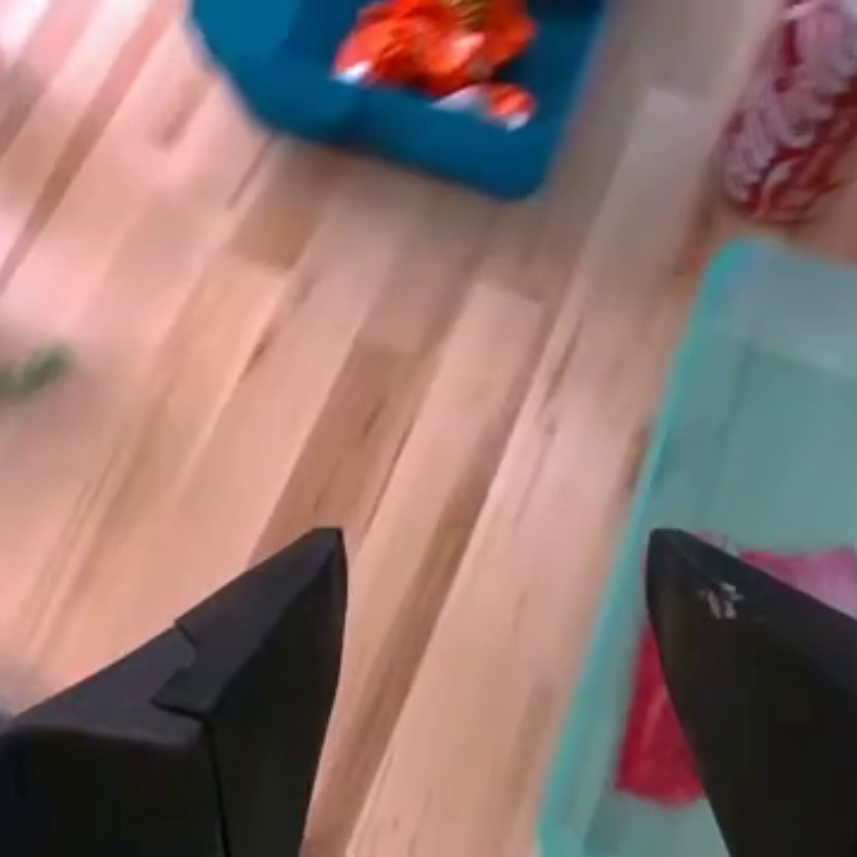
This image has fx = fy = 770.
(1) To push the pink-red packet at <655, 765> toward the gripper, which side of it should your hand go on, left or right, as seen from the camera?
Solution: right
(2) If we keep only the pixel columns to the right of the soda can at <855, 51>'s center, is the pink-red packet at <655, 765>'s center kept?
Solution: no
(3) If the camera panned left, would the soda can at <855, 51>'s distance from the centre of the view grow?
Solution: yes
